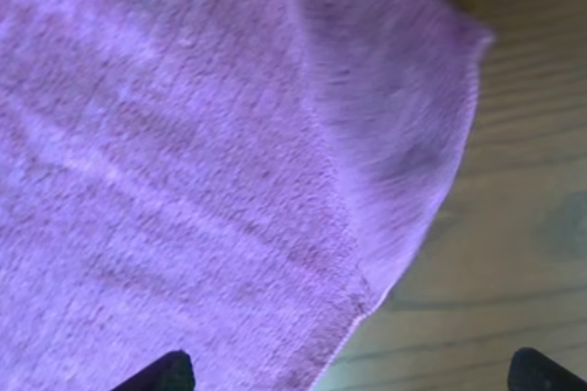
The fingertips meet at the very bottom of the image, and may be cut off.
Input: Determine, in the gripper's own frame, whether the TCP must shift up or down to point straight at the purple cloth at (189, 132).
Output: up
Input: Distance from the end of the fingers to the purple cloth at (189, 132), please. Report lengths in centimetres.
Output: 12.7
